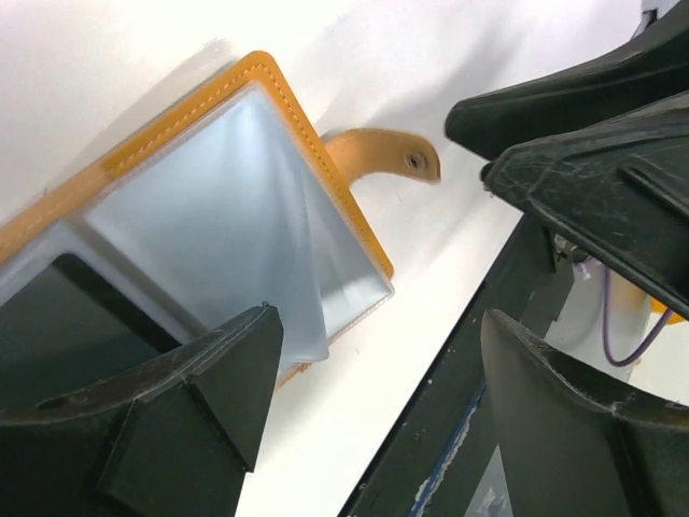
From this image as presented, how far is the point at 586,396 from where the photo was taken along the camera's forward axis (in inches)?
2.87

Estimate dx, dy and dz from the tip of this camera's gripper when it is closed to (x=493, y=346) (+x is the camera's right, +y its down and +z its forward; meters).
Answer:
(0.030, 0.006, -0.023)

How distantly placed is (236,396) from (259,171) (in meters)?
0.07

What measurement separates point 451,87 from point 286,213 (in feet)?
0.48

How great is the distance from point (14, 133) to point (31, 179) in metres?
0.01

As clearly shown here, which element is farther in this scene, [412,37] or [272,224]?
[412,37]

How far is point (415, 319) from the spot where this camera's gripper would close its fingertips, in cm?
11.6

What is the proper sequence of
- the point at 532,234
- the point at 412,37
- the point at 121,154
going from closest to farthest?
1. the point at 121,154
2. the point at 412,37
3. the point at 532,234

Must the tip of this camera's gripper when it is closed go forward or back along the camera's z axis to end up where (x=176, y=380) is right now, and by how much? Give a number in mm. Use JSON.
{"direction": "back", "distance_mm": 61}

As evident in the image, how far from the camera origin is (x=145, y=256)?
139 mm

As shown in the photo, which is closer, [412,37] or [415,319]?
[412,37]

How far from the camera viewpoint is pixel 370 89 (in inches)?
8.21

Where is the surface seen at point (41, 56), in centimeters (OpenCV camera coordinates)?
(-7.4, -5.0, 12.3)

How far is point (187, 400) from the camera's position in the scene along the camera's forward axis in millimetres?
89

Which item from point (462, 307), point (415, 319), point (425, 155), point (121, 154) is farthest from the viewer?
point (462, 307)

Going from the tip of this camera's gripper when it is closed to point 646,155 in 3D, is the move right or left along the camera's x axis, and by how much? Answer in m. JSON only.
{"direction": "right", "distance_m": 0.071}

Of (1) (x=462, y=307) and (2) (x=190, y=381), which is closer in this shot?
(2) (x=190, y=381)

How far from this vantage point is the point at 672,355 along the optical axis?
2444 mm

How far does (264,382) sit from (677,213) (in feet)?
0.42

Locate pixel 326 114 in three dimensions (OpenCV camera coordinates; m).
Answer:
(-0.007, -0.058, 0.191)

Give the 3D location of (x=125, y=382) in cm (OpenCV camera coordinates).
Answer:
(-3.9, 2.3, 8.9)

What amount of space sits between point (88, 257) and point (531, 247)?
32.1 centimetres

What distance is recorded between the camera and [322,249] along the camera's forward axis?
0.17 meters

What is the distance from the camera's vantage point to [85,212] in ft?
0.42

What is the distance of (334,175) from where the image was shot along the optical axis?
6.57 inches

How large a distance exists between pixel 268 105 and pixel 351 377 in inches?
5.34

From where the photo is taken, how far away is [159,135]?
0.14 metres
